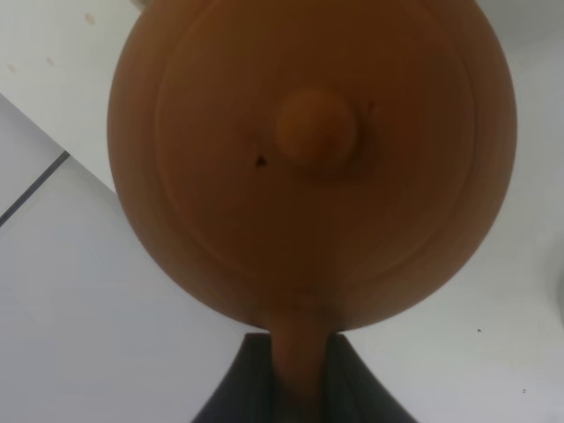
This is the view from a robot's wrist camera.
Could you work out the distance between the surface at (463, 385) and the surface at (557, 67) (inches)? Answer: 10.0
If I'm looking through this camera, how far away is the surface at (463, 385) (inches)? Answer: 14.2
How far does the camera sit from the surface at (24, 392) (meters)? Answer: 0.366
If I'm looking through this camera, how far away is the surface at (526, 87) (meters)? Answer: 0.181
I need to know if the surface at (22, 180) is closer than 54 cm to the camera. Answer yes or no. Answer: yes
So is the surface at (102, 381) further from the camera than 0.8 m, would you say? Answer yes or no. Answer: no
